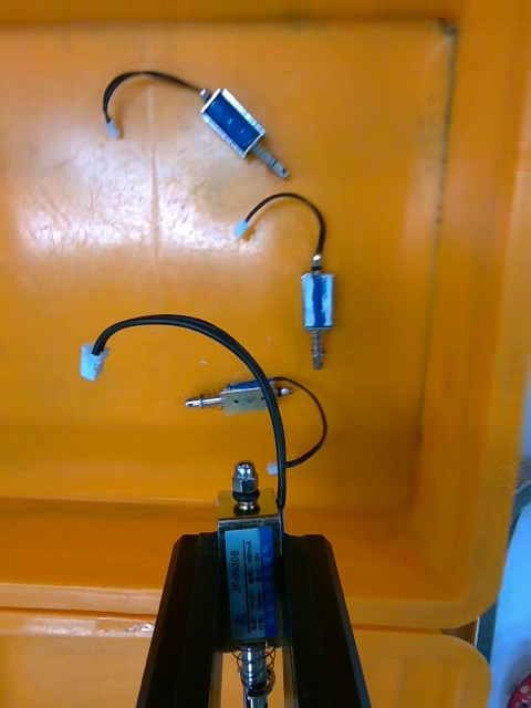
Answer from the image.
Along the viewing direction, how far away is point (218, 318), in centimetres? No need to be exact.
The camera sees point (218, 318) at a depth of 25 cm.
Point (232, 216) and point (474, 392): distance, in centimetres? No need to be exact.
The segment joining point (232, 216) and point (474, 392) has a length of 15 cm.
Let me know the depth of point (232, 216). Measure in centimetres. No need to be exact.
Point (232, 216) has a depth from the camera of 23 cm.
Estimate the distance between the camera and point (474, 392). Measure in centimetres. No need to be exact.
The scene depth at point (474, 392) is 19 cm.
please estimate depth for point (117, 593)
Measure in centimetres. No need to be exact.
The z-distance from the camera to point (117, 593) is 21 cm.
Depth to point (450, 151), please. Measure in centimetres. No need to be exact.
The estimated depth of point (450, 151) from the camera is 22 cm.
